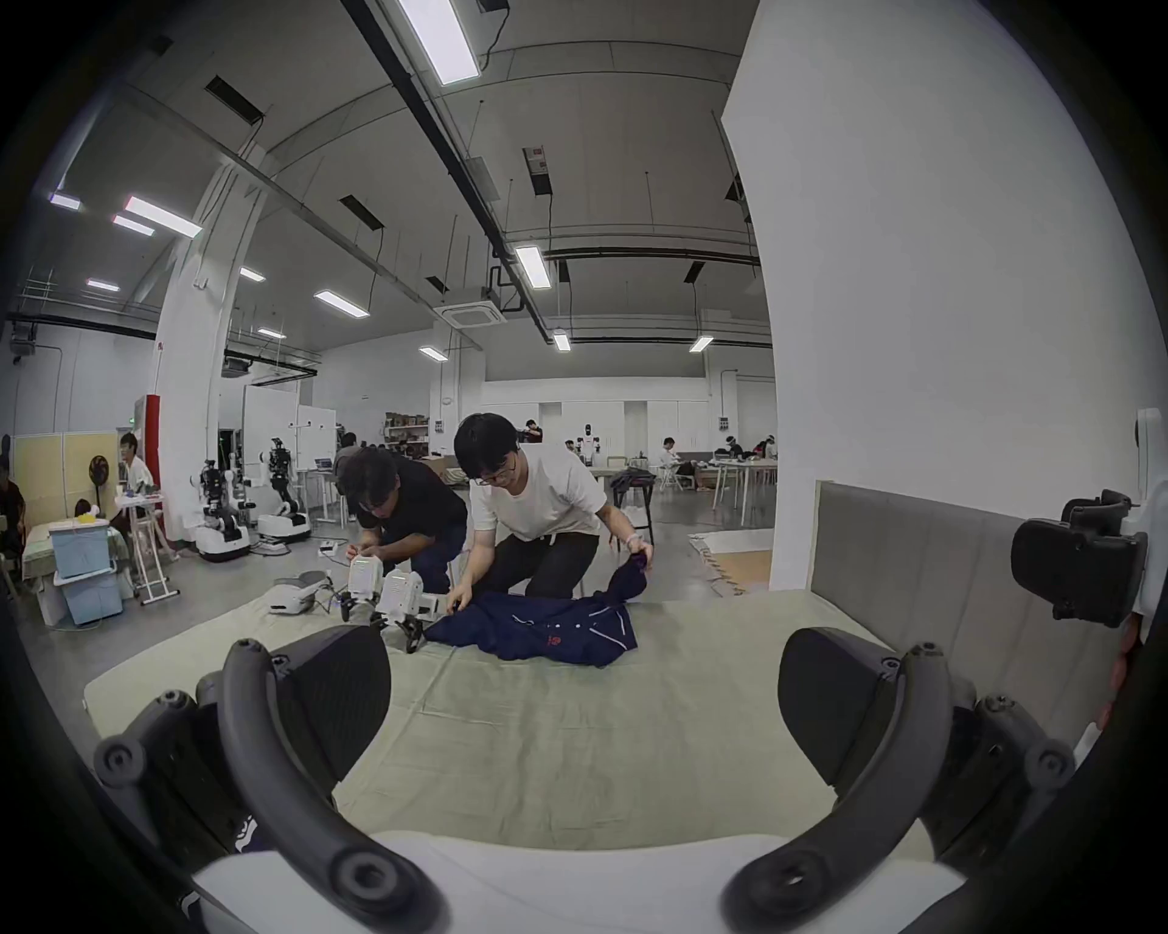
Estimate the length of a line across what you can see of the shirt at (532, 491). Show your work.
Real size ≈ 48.5 cm
Opposite edges: (471, 496), (601, 487)
Size in pixels = √((601 - 471)² + (496 - 487)²) = 130 px
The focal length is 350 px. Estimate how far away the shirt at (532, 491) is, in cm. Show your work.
Distance from the camera = focal length · real size / size in pixels = 350 · 48.5 / 130 = 130.6 cm
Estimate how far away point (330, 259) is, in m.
5.063
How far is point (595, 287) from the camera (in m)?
8.159
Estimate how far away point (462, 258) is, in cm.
638.0
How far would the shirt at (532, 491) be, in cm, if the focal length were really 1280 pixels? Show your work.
Distance from the camera = focal length · real size / size in pixels = 1280 · 48.5 / 130 = 477.5 cm
